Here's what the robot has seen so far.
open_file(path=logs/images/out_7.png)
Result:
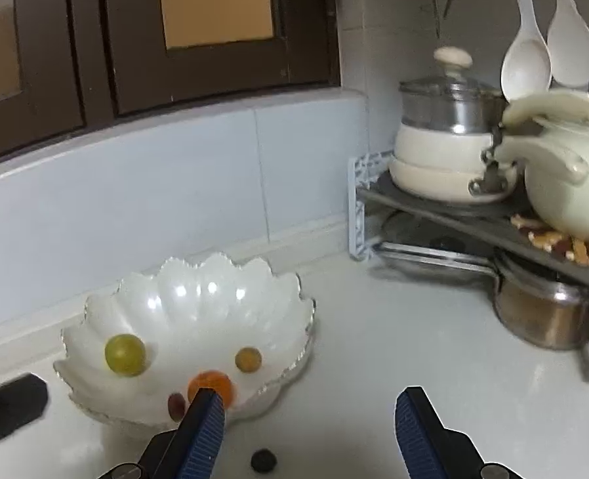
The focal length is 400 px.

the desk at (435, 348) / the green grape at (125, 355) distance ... 34.9 cm.
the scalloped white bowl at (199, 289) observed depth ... 51.8 cm.
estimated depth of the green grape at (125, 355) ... 39.9 cm.
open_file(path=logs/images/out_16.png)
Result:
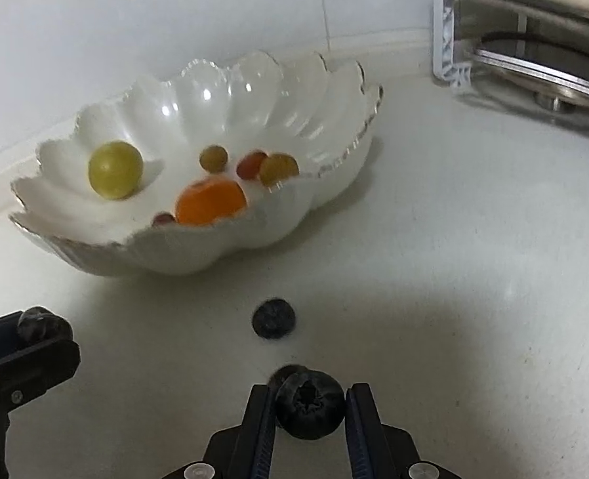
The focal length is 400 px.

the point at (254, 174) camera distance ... 30.3 cm.
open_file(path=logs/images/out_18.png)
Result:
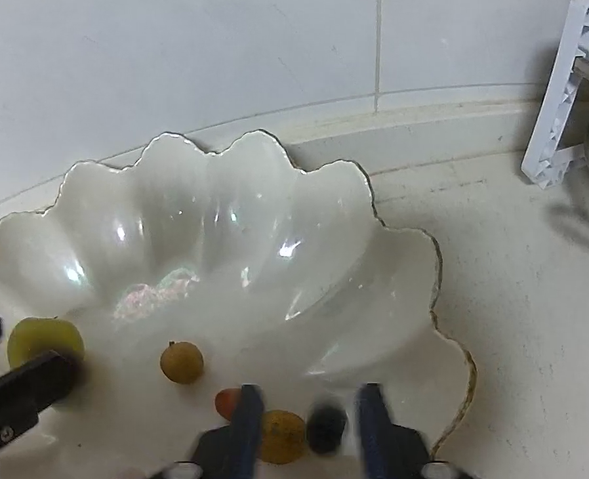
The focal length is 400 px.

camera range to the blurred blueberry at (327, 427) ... 16.9 cm.
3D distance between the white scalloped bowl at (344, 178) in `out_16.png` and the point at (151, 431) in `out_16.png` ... 17.3 cm.
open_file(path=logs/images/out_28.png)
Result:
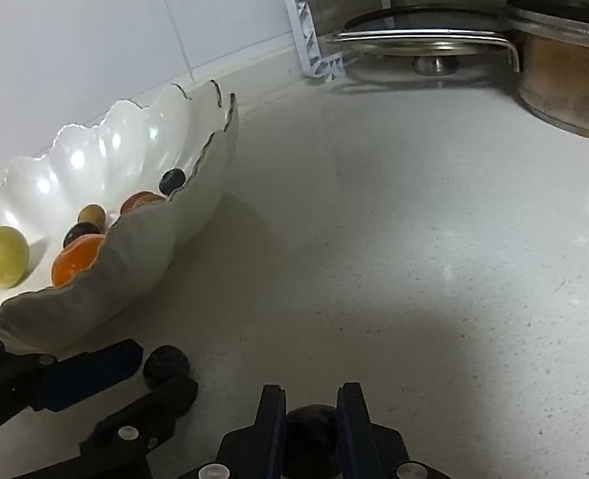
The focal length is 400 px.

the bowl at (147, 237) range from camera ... 17.3 cm.
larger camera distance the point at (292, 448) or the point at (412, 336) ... The point at (412, 336).
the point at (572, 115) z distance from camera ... 25.4 cm.
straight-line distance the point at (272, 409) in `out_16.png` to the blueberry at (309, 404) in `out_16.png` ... 1.2 cm.
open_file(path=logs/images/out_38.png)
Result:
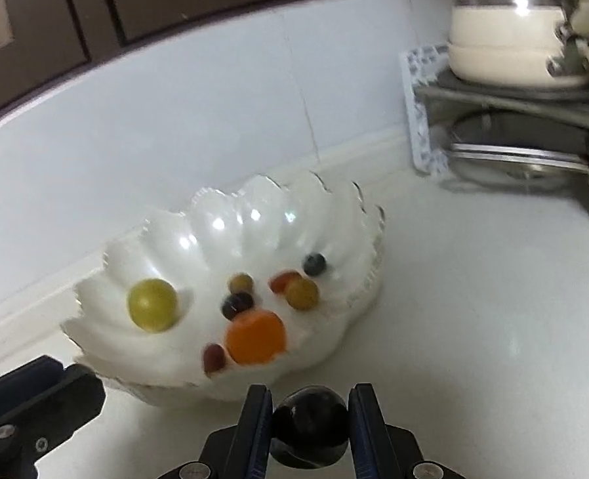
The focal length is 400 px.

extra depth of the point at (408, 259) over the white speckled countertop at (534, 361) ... 13.8 cm.
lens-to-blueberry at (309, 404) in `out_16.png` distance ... 11.5 cm.
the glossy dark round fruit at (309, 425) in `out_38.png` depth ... 10.5 cm.
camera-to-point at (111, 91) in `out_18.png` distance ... 22.7 cm.
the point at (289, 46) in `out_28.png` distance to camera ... 46.4 cm.
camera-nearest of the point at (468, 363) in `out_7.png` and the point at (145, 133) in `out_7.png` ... The point at (468, 363) in `out_7.png`.
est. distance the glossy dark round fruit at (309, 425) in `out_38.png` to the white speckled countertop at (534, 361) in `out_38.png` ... 21.3 cm.
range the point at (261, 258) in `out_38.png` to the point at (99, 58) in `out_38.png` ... 31.5 cm.
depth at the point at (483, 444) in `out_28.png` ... 11.8 cm.
